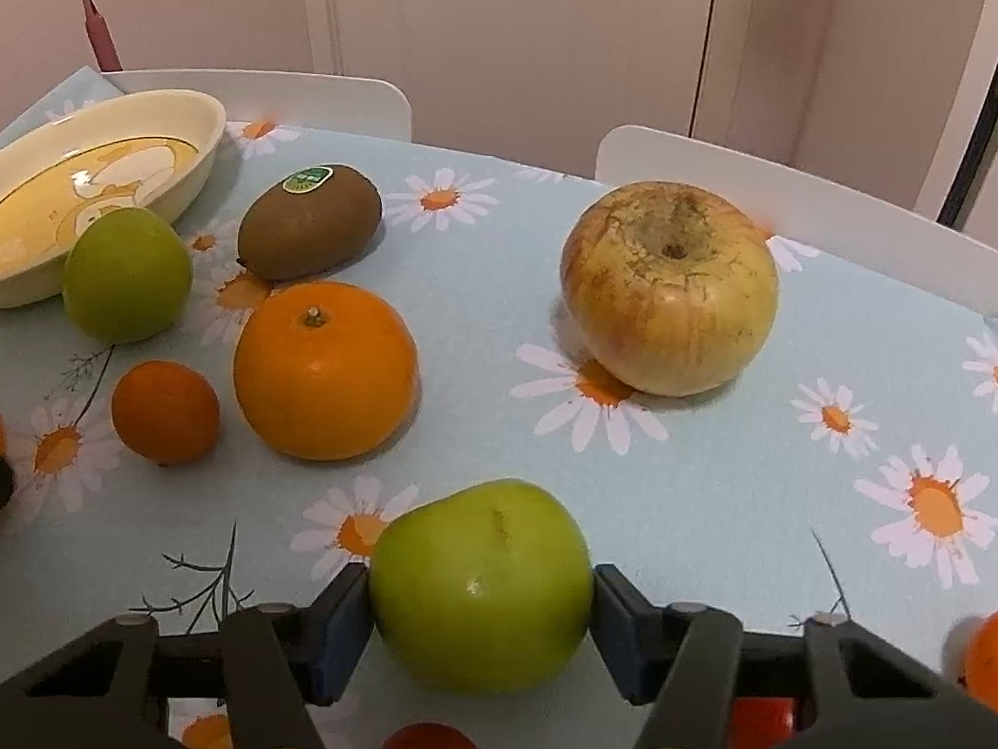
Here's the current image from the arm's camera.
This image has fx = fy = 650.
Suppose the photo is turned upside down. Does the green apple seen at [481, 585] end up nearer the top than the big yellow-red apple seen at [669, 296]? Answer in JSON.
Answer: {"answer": "yes"}
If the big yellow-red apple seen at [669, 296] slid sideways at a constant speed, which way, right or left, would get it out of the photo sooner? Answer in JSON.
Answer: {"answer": "right"}
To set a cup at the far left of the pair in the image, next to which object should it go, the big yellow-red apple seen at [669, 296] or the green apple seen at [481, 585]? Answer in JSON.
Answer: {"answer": "the green apple"}
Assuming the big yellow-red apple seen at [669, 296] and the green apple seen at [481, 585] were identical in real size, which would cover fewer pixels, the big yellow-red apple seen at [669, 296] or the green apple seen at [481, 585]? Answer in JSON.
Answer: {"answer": "the big yellow-red apple"}
